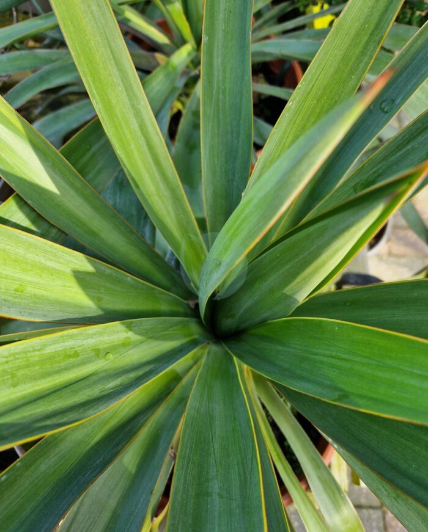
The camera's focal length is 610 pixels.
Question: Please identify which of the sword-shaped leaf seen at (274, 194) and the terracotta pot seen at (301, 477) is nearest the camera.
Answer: sword-shaped leaf

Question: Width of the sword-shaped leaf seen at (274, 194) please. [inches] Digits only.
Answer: 1.8

